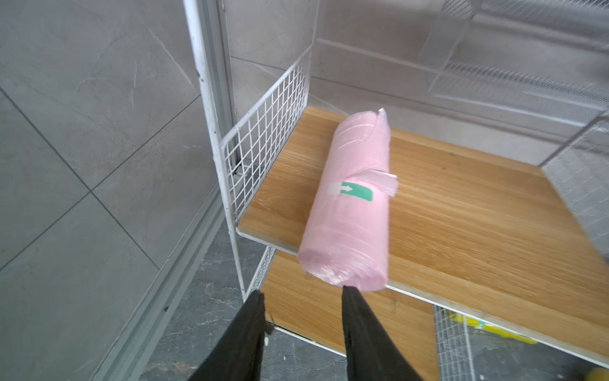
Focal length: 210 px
- What distance along the pointing axis separates the jaws from the pink roll at pixel [352, 204], in millimeters? A rough figure will do.
- 46 mm.
- left or right of the gripper, the pink roll at pixel [352, 204]?
- Right.
- What vertical offset, in the gripper frame, lies between the pink roll at pixel [352, 204] and the gripper's approach axis, in millimeters? A rough figure will do.
- Up: 19 mm.
